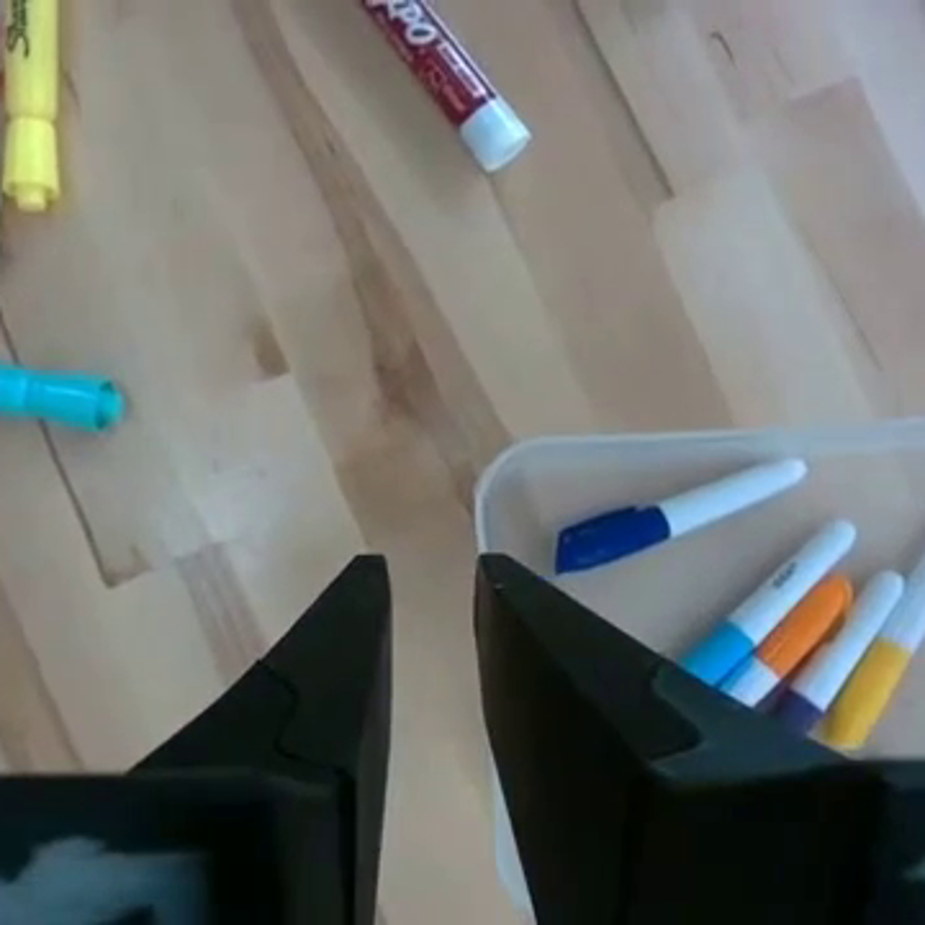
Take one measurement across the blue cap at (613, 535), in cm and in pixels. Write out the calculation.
Real size: about 3.6 cm
Edge pixels: (556, 555), (663, 519)
Size in pixels = sqrt((663 - 556)^2 + (555 - 519)^2) = 113 px
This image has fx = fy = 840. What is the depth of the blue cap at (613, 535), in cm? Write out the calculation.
Depth = focal length * real size / size in pixels = 840 * 3.6 / 113 = 26.8 cm
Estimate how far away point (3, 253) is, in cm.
29.0
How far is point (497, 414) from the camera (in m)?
0.284
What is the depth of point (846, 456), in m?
0.280
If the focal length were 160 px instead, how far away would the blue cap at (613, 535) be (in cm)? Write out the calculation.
Depth = focal length * real size / size in pixels = 160 * 3.6 / 113 = 5.1 cm
